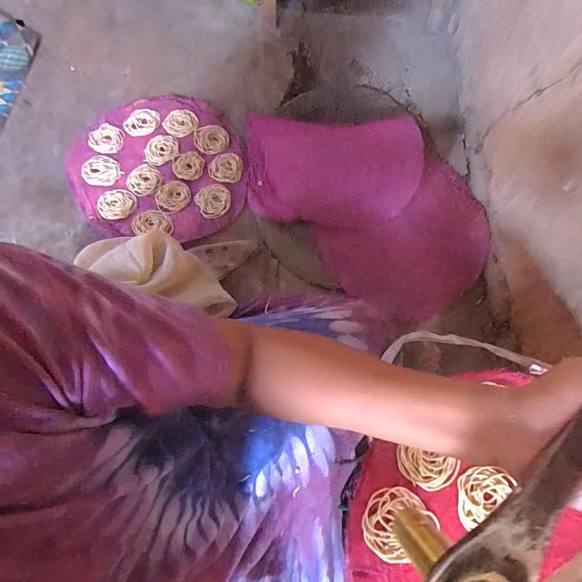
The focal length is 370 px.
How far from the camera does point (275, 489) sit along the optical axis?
1.581ft

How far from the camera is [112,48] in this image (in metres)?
0.82

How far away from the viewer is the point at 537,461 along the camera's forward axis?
248mm

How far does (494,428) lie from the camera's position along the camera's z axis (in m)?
0.26

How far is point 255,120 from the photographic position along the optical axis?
76.8 centimetres

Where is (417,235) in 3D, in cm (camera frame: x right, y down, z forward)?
(26.1, -11.4, 75.6)

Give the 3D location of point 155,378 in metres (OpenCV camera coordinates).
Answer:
(-0.089, 0.058, 0.243)

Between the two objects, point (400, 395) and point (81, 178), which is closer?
point (400, 395)

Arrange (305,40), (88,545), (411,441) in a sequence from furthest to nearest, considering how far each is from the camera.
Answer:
(305,40), (411,441), (88,545)

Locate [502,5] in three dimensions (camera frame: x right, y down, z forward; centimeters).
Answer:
(43.0, -58.0, 74.8)

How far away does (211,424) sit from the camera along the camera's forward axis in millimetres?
420

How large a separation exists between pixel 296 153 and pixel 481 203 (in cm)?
39.7

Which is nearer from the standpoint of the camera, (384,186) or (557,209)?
(557,209)

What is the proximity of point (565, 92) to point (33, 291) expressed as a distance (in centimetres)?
73.8

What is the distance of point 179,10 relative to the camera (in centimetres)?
85.7

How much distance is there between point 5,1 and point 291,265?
2.927ft

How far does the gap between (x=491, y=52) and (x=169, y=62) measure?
70.7 cm

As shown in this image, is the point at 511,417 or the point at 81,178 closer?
the point at 511,417

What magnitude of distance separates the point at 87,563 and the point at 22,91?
0.90 m

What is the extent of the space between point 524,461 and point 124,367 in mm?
273

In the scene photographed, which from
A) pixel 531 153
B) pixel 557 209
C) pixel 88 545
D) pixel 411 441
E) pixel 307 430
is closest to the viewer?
pixel 88 545

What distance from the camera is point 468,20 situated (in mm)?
874

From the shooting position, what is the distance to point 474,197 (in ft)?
2.54
